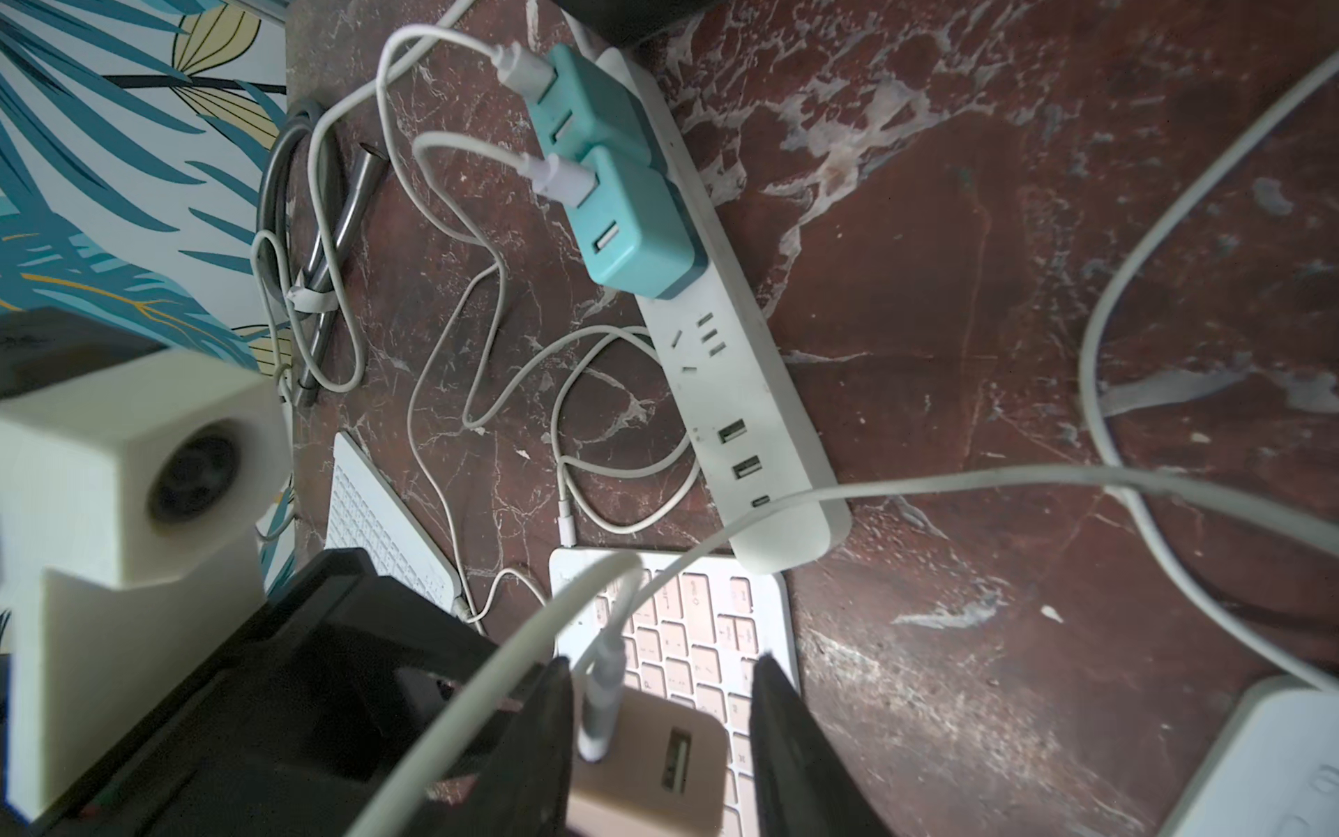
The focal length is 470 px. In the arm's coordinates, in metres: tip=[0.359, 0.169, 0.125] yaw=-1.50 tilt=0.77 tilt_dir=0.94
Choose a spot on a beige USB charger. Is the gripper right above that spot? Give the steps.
Beige USB charger: at (651, 775)
Going straight down, the gripper lands at: (810, 565)
Offset right in the picture: about -0.008 m
Offset up in the picture: about -0.027 m
Picture right, in the arm's axes = (cos(yaw), sin(yaw)) = (cos(-1.50), sin(-1.50)) = (0.071, -0.997)
Picture up, in the arm's axes = (-sin(yaw), cos(yaw)) = (0.997, 0.071)
Move = offset right * picture right + offset up * picture up = -0.008 * (0.071, -0.997) + (-0.027) * (0.997, 0.071) = (-0.027, 0.006) m
New position = tip + move = (0.359, 0.169) + (-0.027, 0.006) = (0.332, 0.175) m
Distance to move = sqrt((-0.027)^2 + 0.006^2) = 0.028 m
Lined up (within 0.02 m)? 0.028 >= 0.02, so no
